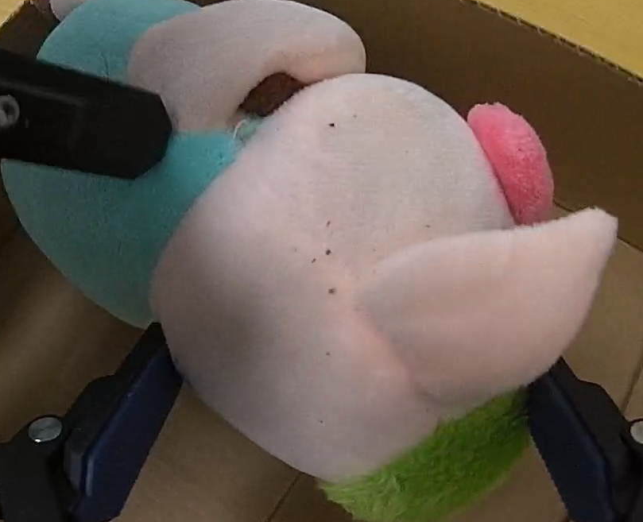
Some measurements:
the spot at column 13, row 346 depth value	20 cm
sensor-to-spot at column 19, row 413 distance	19 cm
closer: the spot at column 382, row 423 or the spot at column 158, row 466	the spot at column 382, row 423
